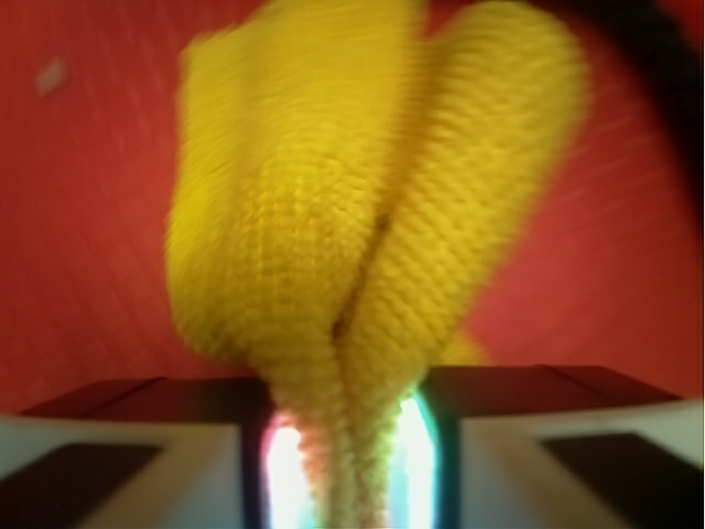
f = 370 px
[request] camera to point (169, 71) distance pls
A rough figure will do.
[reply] 9 cm.
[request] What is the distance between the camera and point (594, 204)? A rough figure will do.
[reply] 10 cm.
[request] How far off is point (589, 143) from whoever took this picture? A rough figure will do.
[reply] 10 cm.
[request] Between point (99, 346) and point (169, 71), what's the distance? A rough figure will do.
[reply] 8 cm.
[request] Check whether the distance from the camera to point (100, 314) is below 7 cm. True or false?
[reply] False.
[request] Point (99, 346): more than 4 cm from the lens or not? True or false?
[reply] True.
